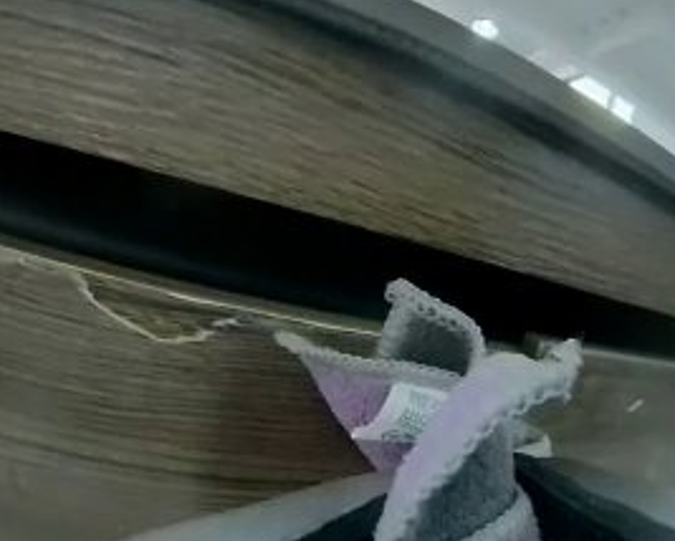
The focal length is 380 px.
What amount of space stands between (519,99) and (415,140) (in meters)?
0.037

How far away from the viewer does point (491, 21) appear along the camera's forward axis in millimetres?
2662

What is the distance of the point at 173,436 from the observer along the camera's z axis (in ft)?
0.396

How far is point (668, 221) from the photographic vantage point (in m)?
0.122

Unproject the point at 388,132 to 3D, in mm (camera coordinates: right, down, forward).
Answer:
(13, -40, 108)

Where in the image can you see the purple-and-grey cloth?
(466, 484)

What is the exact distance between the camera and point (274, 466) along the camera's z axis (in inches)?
4.97

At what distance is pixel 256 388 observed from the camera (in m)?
0.121

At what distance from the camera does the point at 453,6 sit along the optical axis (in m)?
2.637

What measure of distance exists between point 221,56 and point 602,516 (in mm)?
145

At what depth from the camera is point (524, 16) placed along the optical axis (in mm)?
2618

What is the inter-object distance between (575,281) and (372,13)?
0.114 metres

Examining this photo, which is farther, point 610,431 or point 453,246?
point 610,431

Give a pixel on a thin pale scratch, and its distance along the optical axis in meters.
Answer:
(135, 304), 0.113 meters

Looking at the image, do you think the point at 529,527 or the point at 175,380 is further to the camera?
the point at 175,380

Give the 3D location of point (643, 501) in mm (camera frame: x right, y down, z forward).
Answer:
(59, 51, 55)

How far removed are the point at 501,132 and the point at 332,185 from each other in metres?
0.056

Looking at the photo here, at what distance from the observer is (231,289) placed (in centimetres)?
11.8

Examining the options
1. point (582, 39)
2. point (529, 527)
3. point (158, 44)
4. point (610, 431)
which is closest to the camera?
point (529, 527)
